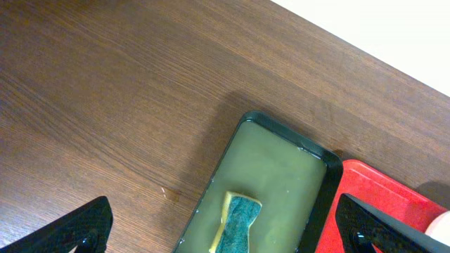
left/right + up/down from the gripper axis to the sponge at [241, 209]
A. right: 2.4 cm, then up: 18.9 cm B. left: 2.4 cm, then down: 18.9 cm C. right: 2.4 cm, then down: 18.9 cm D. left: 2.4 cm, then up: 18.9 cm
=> C
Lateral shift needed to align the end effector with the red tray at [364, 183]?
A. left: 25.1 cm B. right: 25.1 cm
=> B
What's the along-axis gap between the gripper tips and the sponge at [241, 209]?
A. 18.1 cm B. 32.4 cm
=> A
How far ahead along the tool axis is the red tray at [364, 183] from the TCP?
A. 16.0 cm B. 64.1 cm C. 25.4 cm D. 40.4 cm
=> C
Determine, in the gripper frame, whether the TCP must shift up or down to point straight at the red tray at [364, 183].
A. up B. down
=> B
